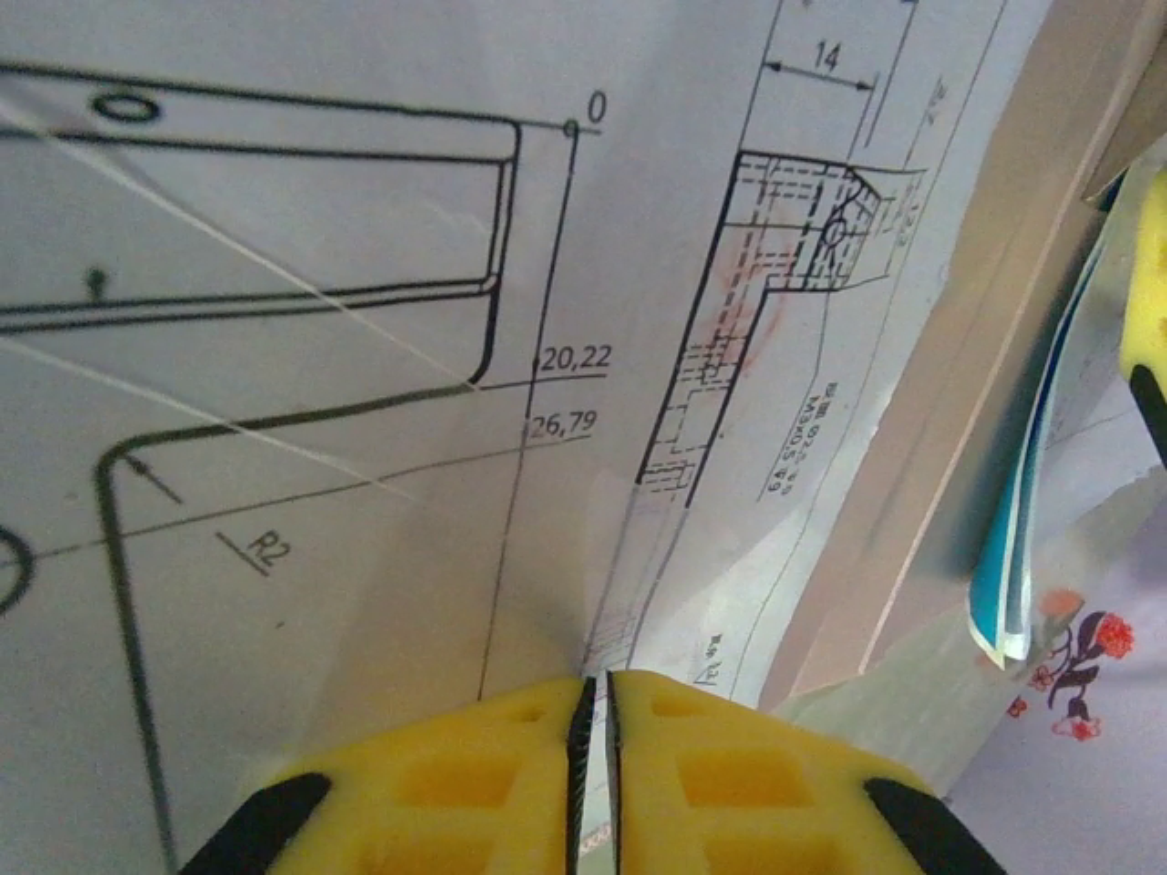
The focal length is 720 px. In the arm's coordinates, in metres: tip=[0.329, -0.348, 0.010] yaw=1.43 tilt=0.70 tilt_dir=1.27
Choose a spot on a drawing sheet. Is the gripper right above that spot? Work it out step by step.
Drawing sheet: at (365, 365)
Where the gripper would land: (591, 660)
Error right in the picture ≈ -0.023 m
Error up in the picture ≈ 0.054 m
Picture right, in the arm's axes = (cos(yaw), sin(yaw)) = (cos(1.43), sin(1.43)) = (0.140, 0.990)
Picture up, in the arm's axes = (-sin(yaw), cos(yaw)) = (-0.990, 0.140)
Move = error right · picture right + error up · picture up = -0.023 · (0.140, 0.990) + 0.054 · (-0.990, 0.140) = (-0.057, -0.015) m
Target = tip + move = (0.329, -0.348) + (-0.057, -0.015) = (0.272, -0.363) m
Length of the move = √((-0.057)² + (-0.015)²) = 0.059 m
Lined up (within 0.02 m)? 0.059 ≥ 0.02, so no
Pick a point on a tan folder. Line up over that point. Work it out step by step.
Tan folder: at (949, 365)
Where the gripper would land: (591, 660)
Error right in the picture ≈ 0.072 m
Error up in the picture ≈ 0.021 m
Picture right, in the arm's axes = (cos(yaw), sin(yaw)) = (cos(1.43), sin(1.43)) = (0.140, 0.990)
Picture up, in the arm's axes = (-sin(yaw), cos(yaw)) = (-0.990, 0.140)
Move = error right · picture right + error up · picture up = 0.072 · (0.140, 0.990) + 0.021 · (-0.990, 0.140) = (-0.011, 0.074) m
Target = tip + move = (0.329, -0.348) + (-0.011, 0.074) = (0.318, -0.274) m
Length of the move = √((-0.011)² + 0.074²) = 0.075 m
Lined up to begin with (within 0.02 m)? 0.075 ≥ 0.02, so no
